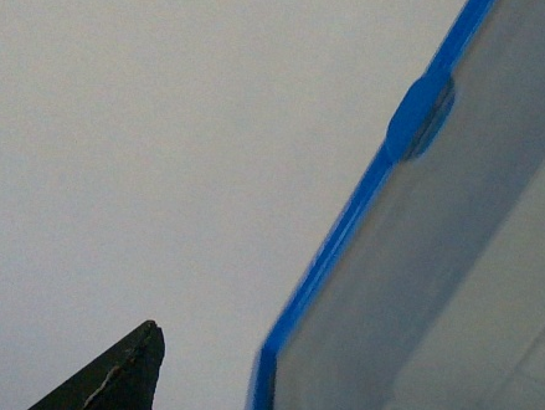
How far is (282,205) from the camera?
47.2 centimetres

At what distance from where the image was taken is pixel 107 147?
45.8 centimetres

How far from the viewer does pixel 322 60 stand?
436 mm

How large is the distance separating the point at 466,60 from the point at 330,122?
0.426ft

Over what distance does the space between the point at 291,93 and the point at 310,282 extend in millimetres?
167

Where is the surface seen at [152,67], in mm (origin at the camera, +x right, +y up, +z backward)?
(-102, 117, -441)

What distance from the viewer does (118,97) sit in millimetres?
447

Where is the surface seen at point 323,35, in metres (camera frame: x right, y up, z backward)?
(0.044, 0.144, -0.431)

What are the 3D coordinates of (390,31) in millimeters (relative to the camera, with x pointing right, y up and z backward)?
(101, 148, -426)

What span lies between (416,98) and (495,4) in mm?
98

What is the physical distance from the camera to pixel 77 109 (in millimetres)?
449

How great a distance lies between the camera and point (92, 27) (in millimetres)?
432

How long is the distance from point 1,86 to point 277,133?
23.5 centimetres

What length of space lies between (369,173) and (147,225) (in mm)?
216

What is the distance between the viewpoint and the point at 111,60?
439 mm

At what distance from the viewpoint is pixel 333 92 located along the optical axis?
1.451 feet

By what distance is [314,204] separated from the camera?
0.470 metres

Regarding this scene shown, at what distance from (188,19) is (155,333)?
1.257 ft
